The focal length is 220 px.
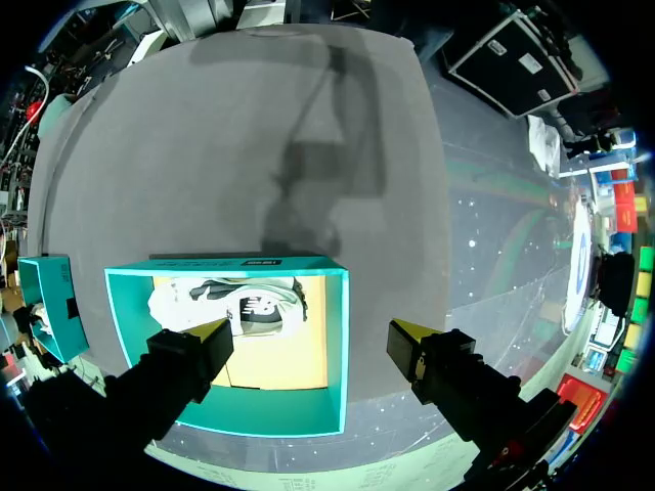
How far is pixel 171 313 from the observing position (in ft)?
0.927

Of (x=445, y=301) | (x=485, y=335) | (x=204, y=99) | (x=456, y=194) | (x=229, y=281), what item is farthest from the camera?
(x=485, y=335)

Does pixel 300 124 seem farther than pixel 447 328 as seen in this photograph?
No

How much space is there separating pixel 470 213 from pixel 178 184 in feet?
5.270

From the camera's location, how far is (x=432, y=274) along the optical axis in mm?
421

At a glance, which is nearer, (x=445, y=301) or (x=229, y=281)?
(x=229, y=281)

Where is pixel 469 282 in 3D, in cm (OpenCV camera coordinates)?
(105.9, 27.0, 125.9)

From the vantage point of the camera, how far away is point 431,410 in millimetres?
928

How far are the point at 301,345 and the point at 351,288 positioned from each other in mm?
147

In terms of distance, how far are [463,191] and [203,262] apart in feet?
5.065

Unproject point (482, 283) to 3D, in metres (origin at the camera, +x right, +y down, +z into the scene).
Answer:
(1.229, 0.296, 1.285)

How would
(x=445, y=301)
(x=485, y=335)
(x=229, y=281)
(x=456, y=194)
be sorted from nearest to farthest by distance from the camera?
(x=229, y=281)
(x=445, y=301)
(x=456, y=194)
(x=485, y=335)

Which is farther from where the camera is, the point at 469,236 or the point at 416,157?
the point at 469,236

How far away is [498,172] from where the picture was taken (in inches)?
50.81

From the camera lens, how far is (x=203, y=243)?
0.362 metres

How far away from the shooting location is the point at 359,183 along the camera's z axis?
15.40 inches

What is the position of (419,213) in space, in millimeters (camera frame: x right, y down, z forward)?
(203, -65, 409)

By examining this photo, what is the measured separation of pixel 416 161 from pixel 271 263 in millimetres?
355

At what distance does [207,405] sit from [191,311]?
8.64 inches

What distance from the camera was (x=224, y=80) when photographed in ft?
1.129

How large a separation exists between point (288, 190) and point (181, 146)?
0.826ft

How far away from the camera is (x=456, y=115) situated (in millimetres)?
1215

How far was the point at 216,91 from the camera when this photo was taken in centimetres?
34.4
